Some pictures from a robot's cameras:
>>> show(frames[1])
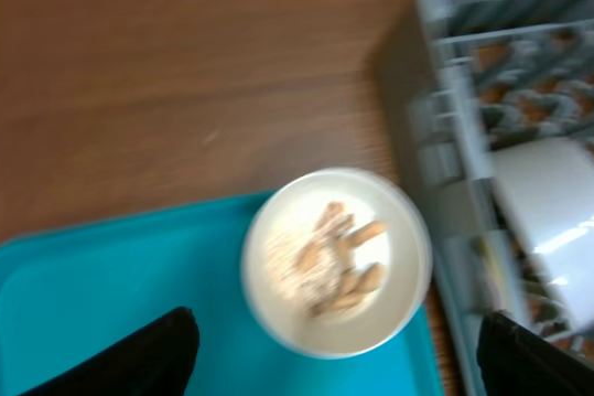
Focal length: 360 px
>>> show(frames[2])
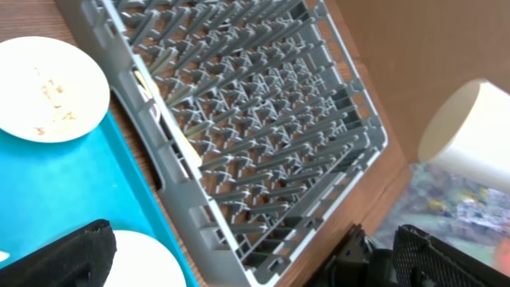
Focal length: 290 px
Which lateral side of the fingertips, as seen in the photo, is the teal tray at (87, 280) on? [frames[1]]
left
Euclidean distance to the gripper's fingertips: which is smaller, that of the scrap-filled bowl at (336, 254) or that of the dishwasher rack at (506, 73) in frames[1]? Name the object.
the scrap-filled bowl
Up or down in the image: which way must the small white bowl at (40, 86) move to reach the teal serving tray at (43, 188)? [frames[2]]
down
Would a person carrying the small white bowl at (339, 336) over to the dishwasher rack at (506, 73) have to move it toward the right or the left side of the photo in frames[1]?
right
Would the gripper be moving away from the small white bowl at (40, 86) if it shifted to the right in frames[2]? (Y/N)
Y
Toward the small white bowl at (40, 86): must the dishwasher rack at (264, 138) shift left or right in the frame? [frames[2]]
left
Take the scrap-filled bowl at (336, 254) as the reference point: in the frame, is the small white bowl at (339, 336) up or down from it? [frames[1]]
down
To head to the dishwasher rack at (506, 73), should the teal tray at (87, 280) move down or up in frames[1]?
up
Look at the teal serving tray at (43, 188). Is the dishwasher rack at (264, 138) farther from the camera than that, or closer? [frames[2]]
farther
